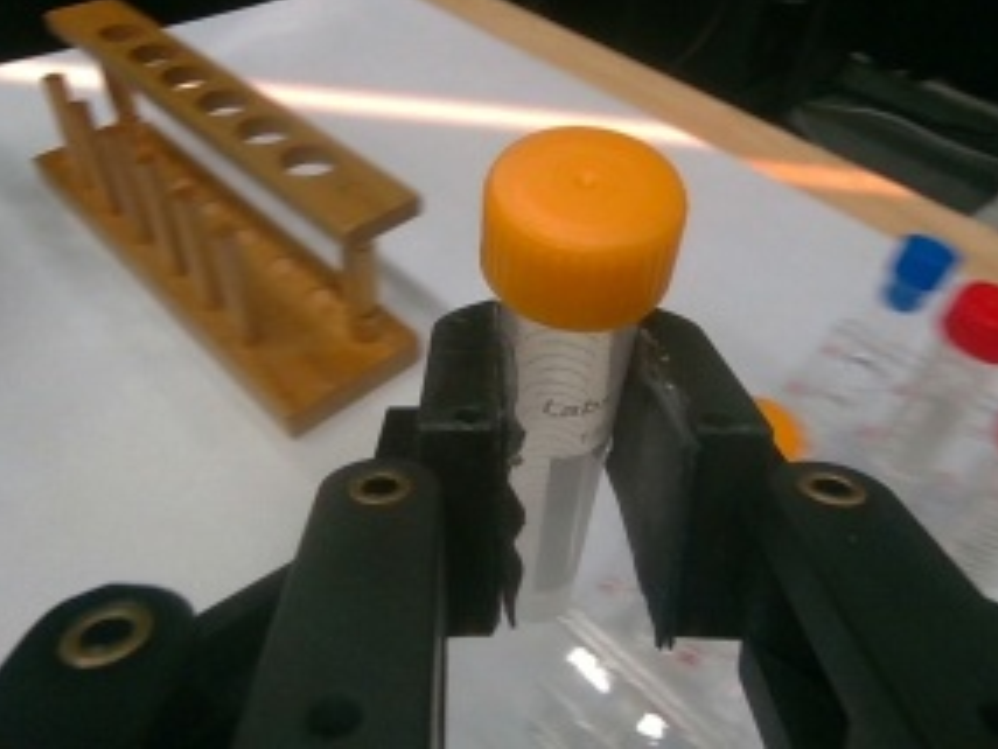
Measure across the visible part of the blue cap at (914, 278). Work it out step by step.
Physical size: about 2.3 cm
Edge pixels: (899, 310), (935, 238)
Size in pixels = sqrt((935 - 899)^2 + (310 - 238)^2) = 80 px
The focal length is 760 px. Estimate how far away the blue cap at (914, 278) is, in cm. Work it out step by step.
Depth = focal length * physical size / size in pixels = 760 * 2.3 / 80 = 21.8 cm
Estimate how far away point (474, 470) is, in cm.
7.7
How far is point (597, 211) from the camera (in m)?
0.07
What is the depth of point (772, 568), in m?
0.07
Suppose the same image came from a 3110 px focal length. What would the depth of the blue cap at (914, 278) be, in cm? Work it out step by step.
Depth = focal length * physical size / size in pixels = 3110 * 2.3 / 80 = 89.4 cm
